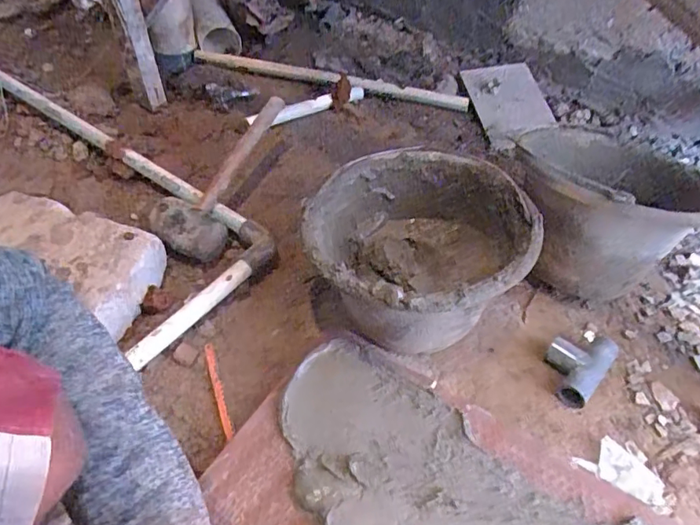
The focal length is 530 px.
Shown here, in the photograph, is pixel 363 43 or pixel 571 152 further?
pixel 363 43

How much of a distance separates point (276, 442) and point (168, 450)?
25.6 centimetres

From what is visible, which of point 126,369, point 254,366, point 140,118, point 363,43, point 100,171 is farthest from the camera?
point 363,43

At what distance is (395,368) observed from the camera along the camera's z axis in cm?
62.7

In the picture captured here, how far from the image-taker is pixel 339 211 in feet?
2.17

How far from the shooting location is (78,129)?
933mm

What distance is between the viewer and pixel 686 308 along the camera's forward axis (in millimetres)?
748

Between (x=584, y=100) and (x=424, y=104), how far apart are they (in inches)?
12.48

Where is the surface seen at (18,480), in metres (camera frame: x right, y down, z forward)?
(-0.117, 0.077, 0.186)

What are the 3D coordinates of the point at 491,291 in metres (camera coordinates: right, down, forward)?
(0.140, 0.028, 0.521)

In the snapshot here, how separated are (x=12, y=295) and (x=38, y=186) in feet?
2.42

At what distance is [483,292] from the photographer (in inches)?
20.40

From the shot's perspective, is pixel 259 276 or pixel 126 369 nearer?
pixel 126 369

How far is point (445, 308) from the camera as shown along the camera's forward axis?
50.7cm

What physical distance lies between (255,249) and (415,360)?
10.79 inches

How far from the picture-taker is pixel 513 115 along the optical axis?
0.98 m

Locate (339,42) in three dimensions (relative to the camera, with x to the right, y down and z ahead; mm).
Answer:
(-26, -531, 1268)

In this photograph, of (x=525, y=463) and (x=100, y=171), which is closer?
(x=525, y=463)

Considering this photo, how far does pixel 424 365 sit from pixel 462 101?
1.959 ft

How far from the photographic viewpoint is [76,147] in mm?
944

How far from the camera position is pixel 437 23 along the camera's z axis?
1145 millimetres

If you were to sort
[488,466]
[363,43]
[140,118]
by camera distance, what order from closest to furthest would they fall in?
[488,466], [140,118], [363,43]

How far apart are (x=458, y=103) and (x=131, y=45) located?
2.022 feet
